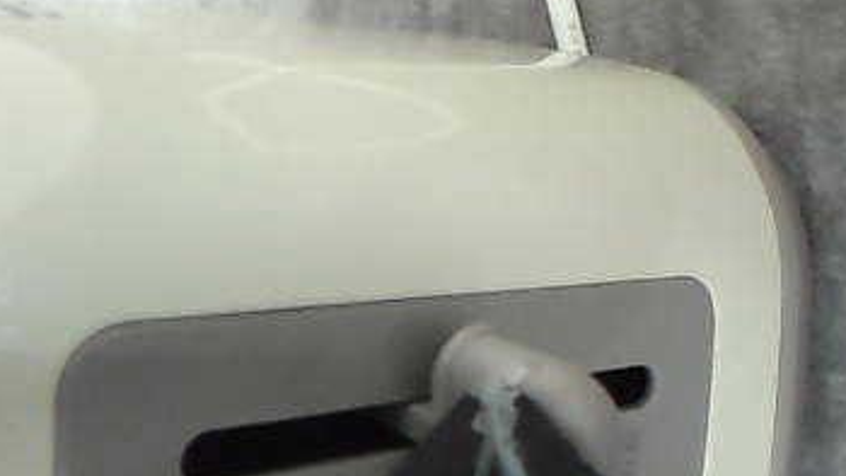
Operator: Should the end effector go left or right so it's aligned with the toaster?
Robot: left
